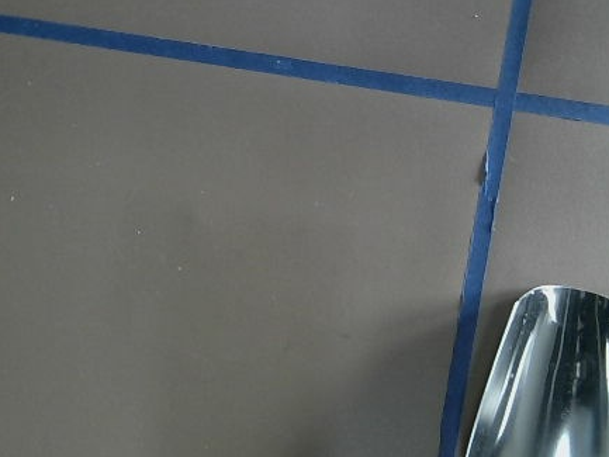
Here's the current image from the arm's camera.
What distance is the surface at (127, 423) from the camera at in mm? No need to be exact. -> 361 mm
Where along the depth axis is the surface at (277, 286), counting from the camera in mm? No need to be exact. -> 356 mm
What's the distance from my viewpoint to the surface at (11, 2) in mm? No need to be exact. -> 380 mm
